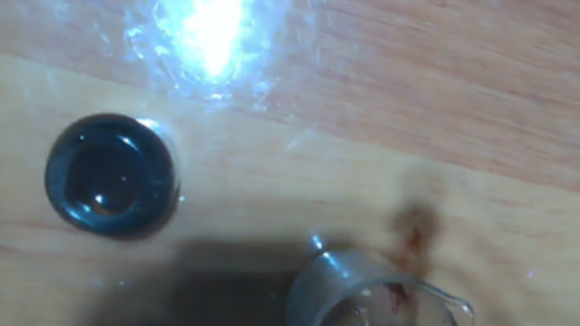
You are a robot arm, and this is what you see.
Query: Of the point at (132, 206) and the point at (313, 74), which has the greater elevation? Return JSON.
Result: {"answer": "point at (132, 206)"}
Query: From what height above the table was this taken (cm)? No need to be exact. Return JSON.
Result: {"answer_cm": 41}
